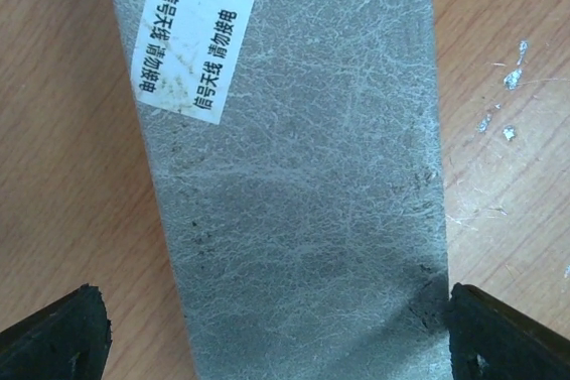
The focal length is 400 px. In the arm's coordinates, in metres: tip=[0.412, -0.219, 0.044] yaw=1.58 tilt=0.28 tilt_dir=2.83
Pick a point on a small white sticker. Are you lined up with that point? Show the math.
Small white sticker: at (194, 21)
Where the gripper would land: (276, 311)
Error right in the picture ≈ -0.015 m
Error up in the picture ≈ 0.066 m
Picture right, in the arm's axes = (cos(yaw), sin(yaw)) = (cos(1.58), sin(1.58)) = (-0.009, 1.000)
Picture up, in the arm's axes = (-sin(yaw), cos(yaw)) = (-1.000, -0.009)
Move = error right × picture right + error up × picture up = -0.015 × (-0.009, 1.000) + 0.066 × (-1.000, -0.009) = (-0.066, -0.016) m
Goal = tip + move = (0.412, -0.219) + (-0.066, -0.016) = (0.346, -0.235) m
Distance to move = √((-0.066)² + (-0.016)²) = 0.068 m
Lined up (within 0.02 m)? 0.068 ≥ 0.02, so no
